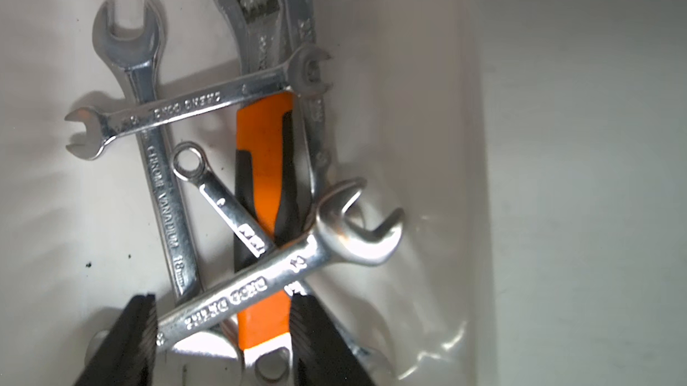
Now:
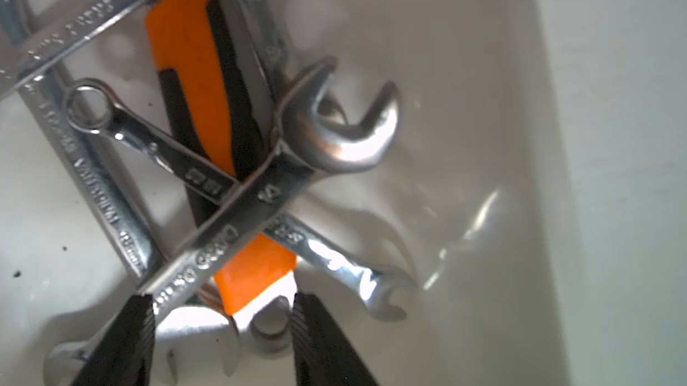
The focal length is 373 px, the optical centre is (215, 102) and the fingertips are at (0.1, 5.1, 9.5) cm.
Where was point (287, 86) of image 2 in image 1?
[327, 189]
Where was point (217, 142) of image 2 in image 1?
[267, 212]
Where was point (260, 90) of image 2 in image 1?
[306, 184]
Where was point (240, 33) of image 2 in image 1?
[300, 140]
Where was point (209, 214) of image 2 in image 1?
[247, 264]
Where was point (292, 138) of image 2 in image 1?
[322, 226]
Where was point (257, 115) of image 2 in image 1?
[299, 201]
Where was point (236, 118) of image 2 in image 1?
[285, 199]
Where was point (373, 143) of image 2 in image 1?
[380, 248]
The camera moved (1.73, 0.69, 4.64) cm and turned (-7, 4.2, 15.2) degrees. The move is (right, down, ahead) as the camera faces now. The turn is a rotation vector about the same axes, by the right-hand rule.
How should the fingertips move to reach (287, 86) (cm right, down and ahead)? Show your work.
Match in image 1: (327, 189)
Lens distortion: small, but non-square pixels can throw off triangulation
Depth ≈ 11.0 cm
Right of the camera = (x - centre x) · depth / focal length = (287 - 215) · 11.0 / 373 = 2.1 cm
Down from the camera = (y - centre y) · depth / focal length = (86 - 102) · 11.0 / 373 = -0.5 cm
From the fingertips = (right, down, depth) - fingertips = (2.1, -0.5, 11.0) - (0.1, 5.1, 9.5) = (2.0, -5.6, 1.5) cm
Between the fingers? no
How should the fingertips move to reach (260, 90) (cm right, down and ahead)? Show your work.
Match in image 1: (306, 184)
Lens distortion: small
Corrected for the turn = (306, 184) rotated by (7, -4.2, -15.2) degrees = (288, 115)
Parallax in x = 288 - 260 = 28 px
Pixels from centre = 288 - 215 = 73 px
Depth = (focal length · move right - pixels from centre · move ahead) / parallax = (373 · 1.73 - 73 · 4.64) / 28 = (645.29 - 338.72) / 28 = 306.57 / 28 = 10.9 cm
Right of the camera = (x - centre x) · depth / focal length = (260 - 215) · 10.9 / 373 = 1.3 cm
Down from the camera = (y - centre y) · depth / focal length = (90 - 102) · 10.9 / 373 = -0.4 cm
From the fingertips = (right, down, depth) - fingertips = (1.3, -0.4, 10.9) - (0.1, 5.1, 9.5) = (1.2, -5.5, 1.4) cm
Between the fingers? no
